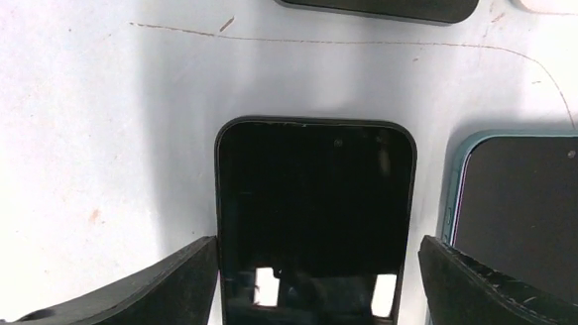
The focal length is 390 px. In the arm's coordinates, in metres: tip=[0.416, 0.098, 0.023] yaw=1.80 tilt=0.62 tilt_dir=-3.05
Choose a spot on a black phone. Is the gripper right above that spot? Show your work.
Black phone: pixel (312, 259)
Going straight down, the gripper lands at: (318, 243)
Gap right in the image ≈ -0.003 m
Gap up in the image ≈ -0.007 m
Image right, in the arm's axes = (cos(yaw), sin(yaw)) = (cos(1.80), sin(1.80)) = (-0.227, 0.974)
Image up, in the arm's axes = (-sin(yaw), cos(yaw)) = (-0.974, -0.227)
Move = gap right * image right + gap up * image up = -0.003 * (-0.227, 0.974) + (-0.007) * (-0.974, -0.227) = (0.007, -0.001) m
New position = tip + move = (0.416, 0.098) + (0.007, -0.001) = (0.423, 0.097) m
Distance to move = sqrt(0.007^2 + (-0.001)^2) = 0.007 m
Lined up (within 0.02 m)? 0.007 < 0.02, so yes
